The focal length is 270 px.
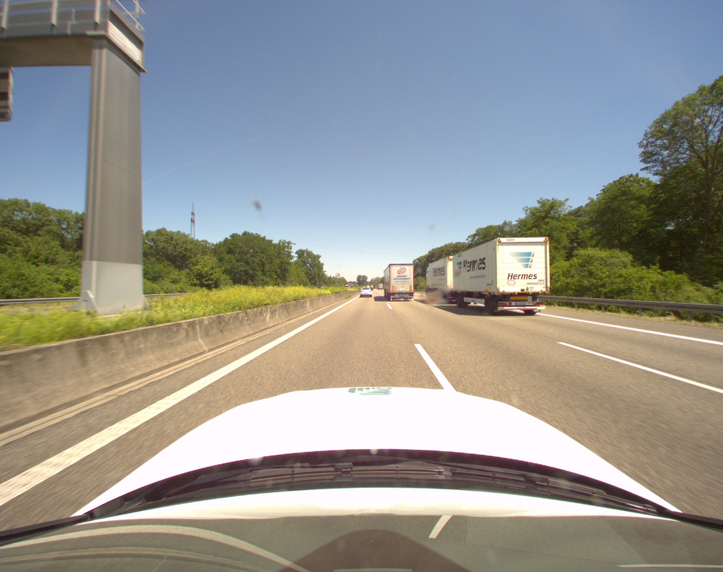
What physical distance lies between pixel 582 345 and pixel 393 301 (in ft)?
70.4

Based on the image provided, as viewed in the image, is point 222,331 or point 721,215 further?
point 721,215

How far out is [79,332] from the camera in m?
4.14

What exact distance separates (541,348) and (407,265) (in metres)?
21.2

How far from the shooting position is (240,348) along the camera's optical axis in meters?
6.98

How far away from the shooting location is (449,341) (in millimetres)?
7367

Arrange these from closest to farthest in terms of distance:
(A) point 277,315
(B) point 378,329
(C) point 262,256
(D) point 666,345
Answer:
1. (D) point 666,345
2. (B) point 378,329
3. (A) point 277,315
4. (C) point 262,256

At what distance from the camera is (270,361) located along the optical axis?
224 inches

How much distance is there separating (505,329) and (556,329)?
164 centimetres

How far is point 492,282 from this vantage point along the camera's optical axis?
45.1ft

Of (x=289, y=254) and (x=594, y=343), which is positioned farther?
(x=289, y=254)

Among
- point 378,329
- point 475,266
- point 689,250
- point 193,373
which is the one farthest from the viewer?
point 689,250

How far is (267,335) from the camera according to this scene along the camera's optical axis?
29.1ft

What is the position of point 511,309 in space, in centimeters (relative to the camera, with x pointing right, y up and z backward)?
(661, -110, -1230)

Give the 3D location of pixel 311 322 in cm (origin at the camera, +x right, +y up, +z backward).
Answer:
(-245, -166, -1199)

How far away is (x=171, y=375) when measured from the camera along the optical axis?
16.0ft

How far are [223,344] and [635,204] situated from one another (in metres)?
56.3

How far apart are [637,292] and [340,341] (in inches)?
783

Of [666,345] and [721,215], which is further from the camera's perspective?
[721,215]

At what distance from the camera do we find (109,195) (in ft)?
19.2

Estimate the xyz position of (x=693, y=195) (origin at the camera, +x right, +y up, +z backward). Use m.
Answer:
(40.04, 10.70, -33.11)

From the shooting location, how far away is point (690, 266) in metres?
30.0

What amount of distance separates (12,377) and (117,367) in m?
1.22
